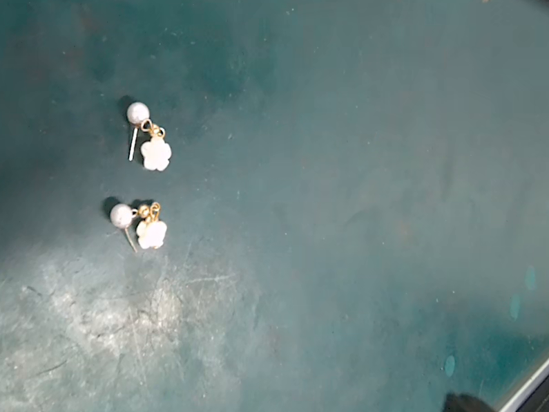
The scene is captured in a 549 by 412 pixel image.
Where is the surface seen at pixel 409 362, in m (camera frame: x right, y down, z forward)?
(0.073, 0.081, 0.280)

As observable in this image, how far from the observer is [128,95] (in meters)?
0.156

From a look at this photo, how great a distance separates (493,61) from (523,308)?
6.66 inches

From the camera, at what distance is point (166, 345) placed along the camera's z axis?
175 millimetres

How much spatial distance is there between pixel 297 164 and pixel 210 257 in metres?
0.057

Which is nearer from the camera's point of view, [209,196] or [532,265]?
[209,196]

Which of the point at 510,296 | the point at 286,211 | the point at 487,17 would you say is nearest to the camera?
the point at 286,211

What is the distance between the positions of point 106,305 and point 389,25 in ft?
0.624

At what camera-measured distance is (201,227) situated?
18.1 centimetres

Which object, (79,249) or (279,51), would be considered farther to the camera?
(279,51)

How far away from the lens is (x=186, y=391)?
0.601ft

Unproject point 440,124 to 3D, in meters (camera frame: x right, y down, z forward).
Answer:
(0.095, -0.046, 0.282)

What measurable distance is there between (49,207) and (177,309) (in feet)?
0.201

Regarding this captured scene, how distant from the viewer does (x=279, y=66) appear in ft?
0.654

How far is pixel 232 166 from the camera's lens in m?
0.188

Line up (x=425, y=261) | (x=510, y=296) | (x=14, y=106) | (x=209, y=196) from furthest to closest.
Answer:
(x=510, y=296) > (x=425, y=261) > (x=209, y=196) > (x=14, y=106)

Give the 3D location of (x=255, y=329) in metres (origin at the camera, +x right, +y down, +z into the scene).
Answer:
(-0.009, 0.049, 0.203)

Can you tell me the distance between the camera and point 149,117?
162 millimetres

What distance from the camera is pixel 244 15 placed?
0.185m

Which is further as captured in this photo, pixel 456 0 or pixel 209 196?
pixel 456 0

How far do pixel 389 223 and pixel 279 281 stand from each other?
7.9 centimetres

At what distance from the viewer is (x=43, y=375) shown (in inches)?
5.78

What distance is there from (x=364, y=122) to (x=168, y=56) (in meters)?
0.113
